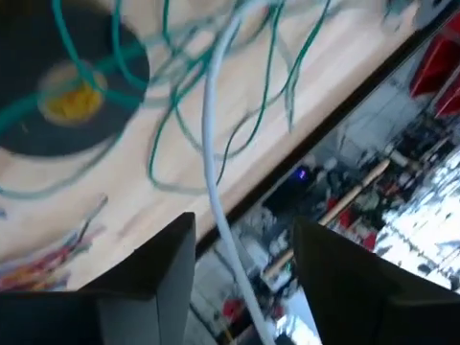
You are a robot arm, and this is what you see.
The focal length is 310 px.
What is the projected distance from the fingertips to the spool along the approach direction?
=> ~0.020 m
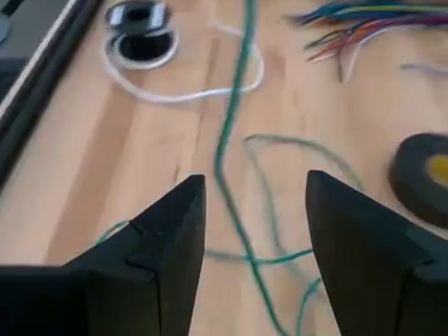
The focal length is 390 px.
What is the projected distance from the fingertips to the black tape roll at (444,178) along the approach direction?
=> ~0.155 m
